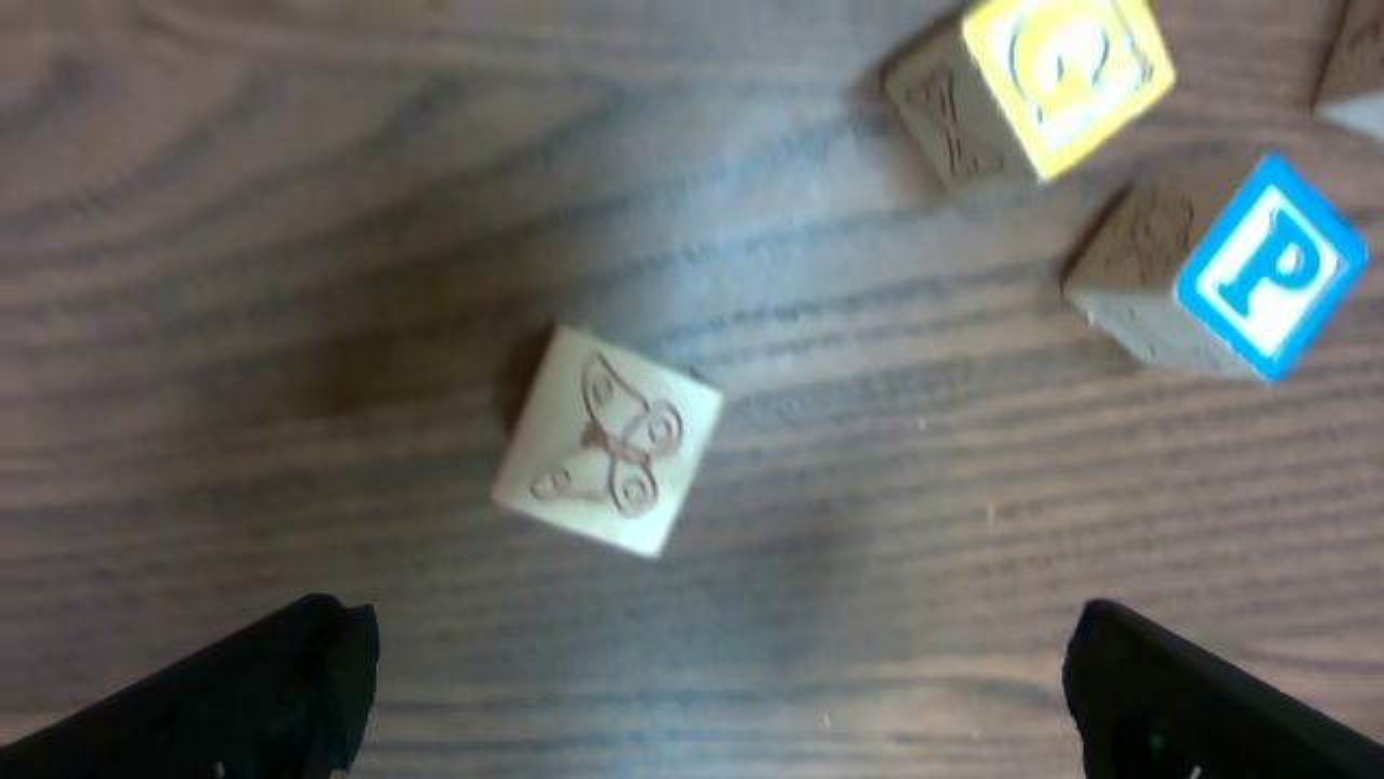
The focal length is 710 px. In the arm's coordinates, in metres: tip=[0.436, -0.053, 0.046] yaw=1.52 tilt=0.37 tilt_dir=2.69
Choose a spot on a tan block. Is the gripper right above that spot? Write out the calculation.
Tan block: pixel (610, 440)
Where the gripper would land: (653, 523)
Offset right in the picture ≈ -0.009 m
Offset up in the picture ≈ 0.024 m
Picture right, in the arm's axes = (cos(yaw), sin(yaw)) = (cos(1.52), sin(1.52)) = (0.051, 0.999)
Picture up, in the arm's axes = (-sin(yaw), cos(yaw)) = (-0.999, 0.051)
Move = offset right × picture right + offset up × picture up = -0.009 × (0.051, 0.999) + 0.024 × (-0.999, 0.051) = (-0.024, -0.008) m
Goal = tip + move = (0.436, -0.053) + (-0.024, -0.008) = (0.412, -0.061) m
Distance to move = √((-0.024)² + (-0.008)²) = 0.025 m
Lined up (within 0.02 m)? 0.025 ≥ 0.02, so no
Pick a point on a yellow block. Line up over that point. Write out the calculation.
Yellow block: pixel (1058, 78)
Where the gripper would land: (653, 523)
Offset right in the picture ≈ 0.064 m
Offset up in the picture ≈ 0.082 m
Picture right, in the arm's axes = (cos(yaw), sin(yaw)) = (cos(1.52), sin(1.52)) = (0.051, 0.999)
Picture up, in the arm's axes = (-sin(yaw), cos(yaw)) = (-0.999, 0.051)
Move = offset right × picture right + offset up × picture up = 0.064 × (0.051, 0.999) + 0.082 × (-0.999, 0.051) = (-0.079, 0.068) m
Goal = tip + move = (0.436, -0.053) + (-0.079, 0.068) = (0.357, 0.015) m
Distance to move = √((-0.079)² + 0.068²) = 0.104 m
Already lined up (within 0.02 m)? 0.104 ≥ 0.02, so no
